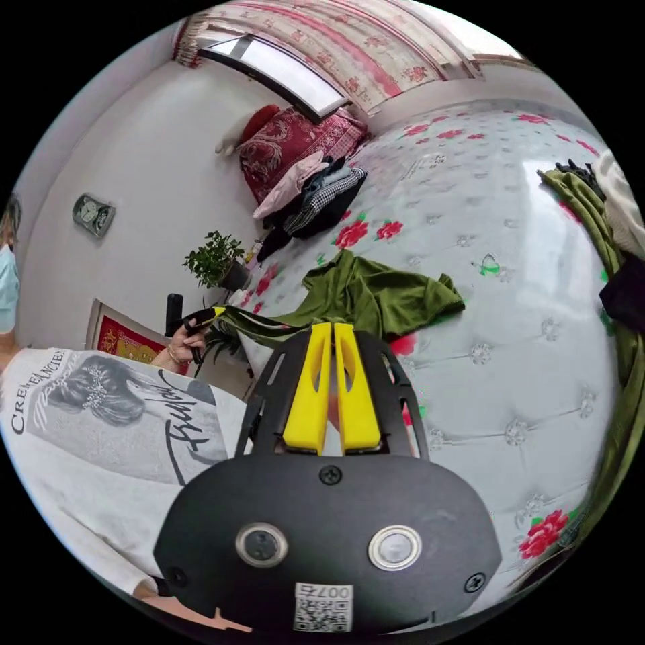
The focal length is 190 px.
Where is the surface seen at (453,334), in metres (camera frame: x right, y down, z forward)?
(0.205, 0.009, 0.260)

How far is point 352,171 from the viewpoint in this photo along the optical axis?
0.700m

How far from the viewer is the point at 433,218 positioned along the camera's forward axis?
1.255 feet

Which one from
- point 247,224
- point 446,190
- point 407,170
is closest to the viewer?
point 446,190

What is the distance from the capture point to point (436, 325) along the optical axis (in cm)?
28.6

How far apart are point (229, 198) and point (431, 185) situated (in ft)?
5.236

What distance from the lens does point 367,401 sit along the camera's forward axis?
7.1 centimetres

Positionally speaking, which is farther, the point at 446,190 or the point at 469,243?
the point at 446,190

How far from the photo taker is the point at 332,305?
18.45 inches

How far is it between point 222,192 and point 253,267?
786mm

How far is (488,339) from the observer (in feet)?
0.711

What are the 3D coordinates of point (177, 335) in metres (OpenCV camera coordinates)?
(-0.370, 0.015, 0.395)

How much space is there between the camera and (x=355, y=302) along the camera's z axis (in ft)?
1.348

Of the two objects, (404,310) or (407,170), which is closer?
(404,310)

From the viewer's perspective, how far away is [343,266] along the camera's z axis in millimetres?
500

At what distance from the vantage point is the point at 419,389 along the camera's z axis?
263mm

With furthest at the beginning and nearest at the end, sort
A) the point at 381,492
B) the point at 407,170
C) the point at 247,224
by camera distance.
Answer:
the point at 247,224 > the point at 407,170 > the point at 381,492

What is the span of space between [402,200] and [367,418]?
0.665m

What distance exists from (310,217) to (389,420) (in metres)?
0.799

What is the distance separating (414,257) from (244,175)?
1.722 m

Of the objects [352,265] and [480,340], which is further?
[352,265]

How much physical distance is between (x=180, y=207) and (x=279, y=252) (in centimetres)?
109.6

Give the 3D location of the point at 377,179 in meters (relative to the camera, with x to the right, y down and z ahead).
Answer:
(0.247, -0.680, 0.685)
